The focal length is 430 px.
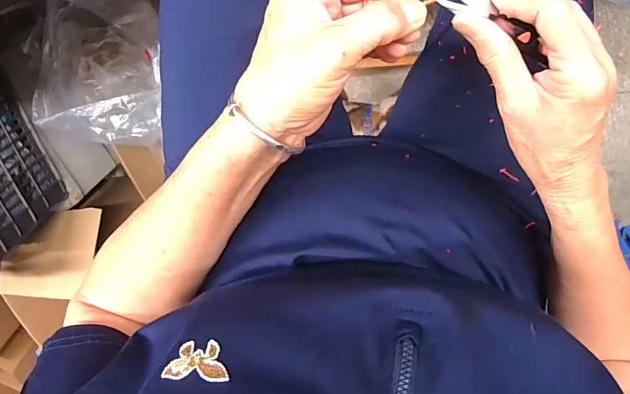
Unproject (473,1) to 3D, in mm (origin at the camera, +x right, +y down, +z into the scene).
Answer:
(87, -107, 205)

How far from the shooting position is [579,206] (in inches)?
8.82

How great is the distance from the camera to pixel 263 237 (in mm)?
292

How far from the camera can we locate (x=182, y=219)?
25.4cm

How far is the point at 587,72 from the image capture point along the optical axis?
173mm

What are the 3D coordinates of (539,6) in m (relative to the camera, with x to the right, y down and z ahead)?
(0.114, -0.096, 0.179)

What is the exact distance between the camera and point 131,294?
0.275 meters

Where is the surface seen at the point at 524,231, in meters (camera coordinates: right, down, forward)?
(0.170, 0.028, 0.317)

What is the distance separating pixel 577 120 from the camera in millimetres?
190

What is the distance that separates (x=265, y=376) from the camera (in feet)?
0.544

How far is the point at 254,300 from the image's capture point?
0.197 m

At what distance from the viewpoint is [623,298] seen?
25.1 centimetres
